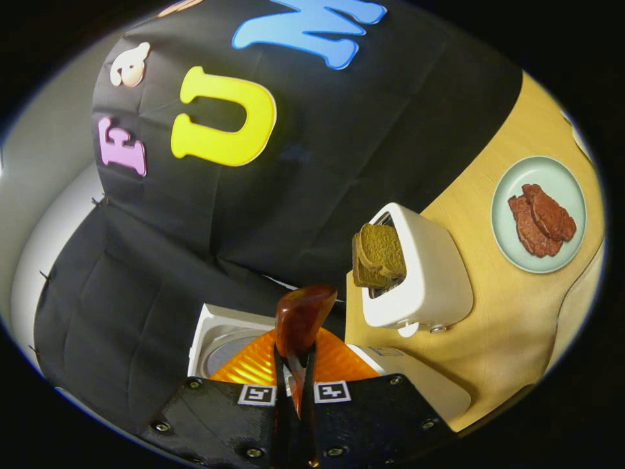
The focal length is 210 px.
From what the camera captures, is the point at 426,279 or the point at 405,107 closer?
the point at 426,279

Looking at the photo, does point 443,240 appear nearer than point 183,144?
Yes

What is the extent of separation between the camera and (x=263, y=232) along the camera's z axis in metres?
0.650

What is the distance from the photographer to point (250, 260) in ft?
2.379

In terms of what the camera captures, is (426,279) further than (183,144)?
No

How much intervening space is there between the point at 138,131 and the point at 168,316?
3.153ft

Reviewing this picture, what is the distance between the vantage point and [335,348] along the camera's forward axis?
10.2cm

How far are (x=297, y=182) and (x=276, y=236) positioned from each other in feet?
0.701

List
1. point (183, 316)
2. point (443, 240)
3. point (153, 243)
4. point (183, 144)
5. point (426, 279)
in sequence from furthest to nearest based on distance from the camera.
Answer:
point (183, 316)
point (153, 243)
point (183, 144)
point (443, 240)
point (426, 279)

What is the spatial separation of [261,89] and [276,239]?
49.8cm

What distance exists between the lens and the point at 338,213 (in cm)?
58.7

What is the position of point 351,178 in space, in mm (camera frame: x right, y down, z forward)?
(103, -162, 512)

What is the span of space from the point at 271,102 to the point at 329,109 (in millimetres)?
133

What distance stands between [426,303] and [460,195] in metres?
0.326

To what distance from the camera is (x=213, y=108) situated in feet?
1.307

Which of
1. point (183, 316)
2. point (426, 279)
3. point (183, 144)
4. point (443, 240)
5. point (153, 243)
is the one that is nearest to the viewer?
point (426, 279)

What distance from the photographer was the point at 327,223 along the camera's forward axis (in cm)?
61.0

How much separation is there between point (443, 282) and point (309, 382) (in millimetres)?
268

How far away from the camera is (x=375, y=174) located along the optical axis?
49.6 cm

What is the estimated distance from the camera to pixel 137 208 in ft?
1.980

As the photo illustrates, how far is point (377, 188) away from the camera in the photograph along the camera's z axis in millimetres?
523

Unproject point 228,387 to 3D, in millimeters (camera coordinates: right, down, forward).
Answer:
(-31, 68, 56)

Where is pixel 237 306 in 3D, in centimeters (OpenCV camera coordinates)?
(-32.7, 36.2, 83.3)
